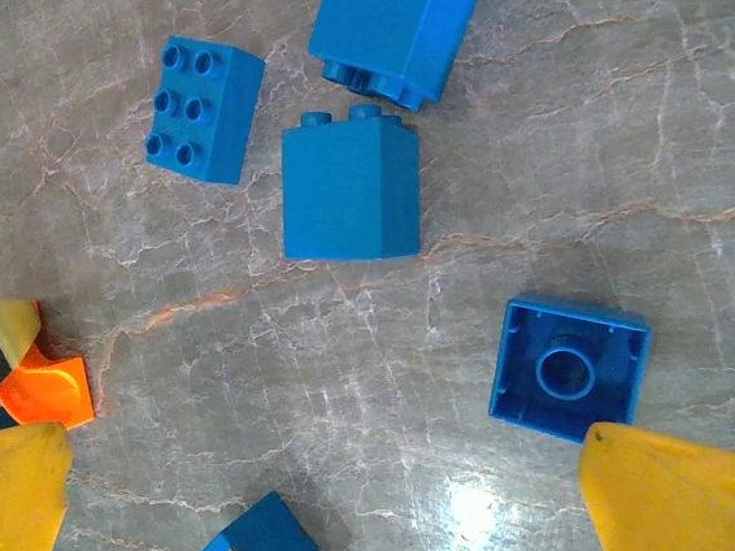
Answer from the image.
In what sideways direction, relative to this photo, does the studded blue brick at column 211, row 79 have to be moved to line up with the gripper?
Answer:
Right
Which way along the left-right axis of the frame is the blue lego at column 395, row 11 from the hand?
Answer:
Right
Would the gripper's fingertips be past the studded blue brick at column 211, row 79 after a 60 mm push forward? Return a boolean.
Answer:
False
